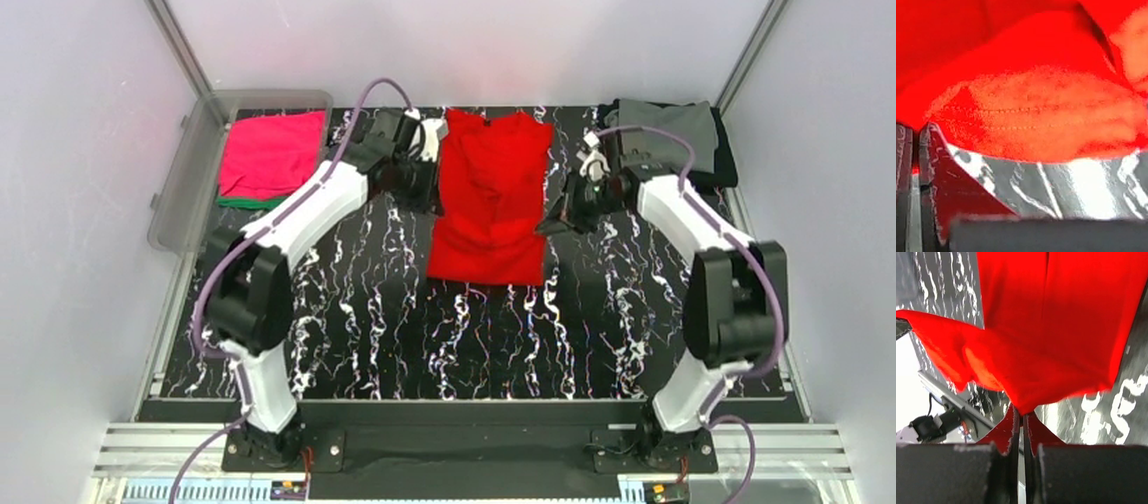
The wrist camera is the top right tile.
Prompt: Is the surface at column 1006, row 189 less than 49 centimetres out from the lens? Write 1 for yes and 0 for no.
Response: 1

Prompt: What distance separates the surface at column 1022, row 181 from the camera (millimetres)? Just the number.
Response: 358

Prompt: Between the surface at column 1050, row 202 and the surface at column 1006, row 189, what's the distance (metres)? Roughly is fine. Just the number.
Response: 0.05

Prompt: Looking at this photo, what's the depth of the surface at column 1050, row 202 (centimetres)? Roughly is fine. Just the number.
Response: 38

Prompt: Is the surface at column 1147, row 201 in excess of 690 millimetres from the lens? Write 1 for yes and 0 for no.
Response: 0

